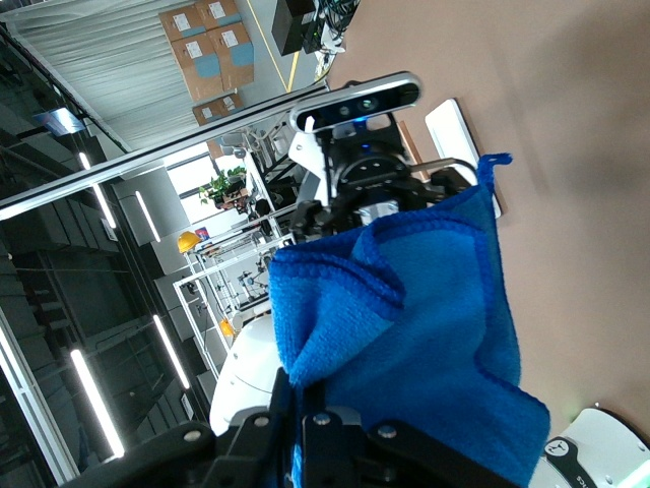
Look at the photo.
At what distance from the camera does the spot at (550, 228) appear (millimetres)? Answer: It's 636 millimetres away.
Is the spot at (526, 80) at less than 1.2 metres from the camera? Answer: Yes
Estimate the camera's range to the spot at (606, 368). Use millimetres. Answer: It's about 637 millimetres away.
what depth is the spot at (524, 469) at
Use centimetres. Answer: I'd estimate 15 centimetres.
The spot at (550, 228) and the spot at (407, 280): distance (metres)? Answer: Just about 0.58 metres.
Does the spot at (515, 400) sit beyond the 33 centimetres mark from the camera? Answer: No
